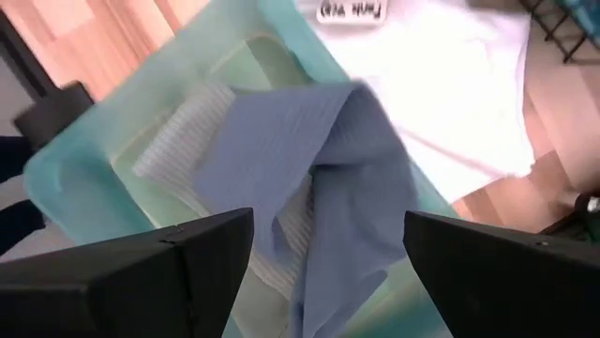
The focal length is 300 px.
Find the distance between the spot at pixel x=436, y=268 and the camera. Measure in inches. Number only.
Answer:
3.5
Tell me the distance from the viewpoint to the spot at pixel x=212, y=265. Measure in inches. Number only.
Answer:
2.9
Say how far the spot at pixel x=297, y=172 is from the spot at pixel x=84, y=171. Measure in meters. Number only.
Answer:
0.149
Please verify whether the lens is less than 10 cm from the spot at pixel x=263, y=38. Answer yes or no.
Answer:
no
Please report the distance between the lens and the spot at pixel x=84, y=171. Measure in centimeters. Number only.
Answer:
20.6
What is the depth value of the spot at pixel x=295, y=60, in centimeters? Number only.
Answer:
23.3
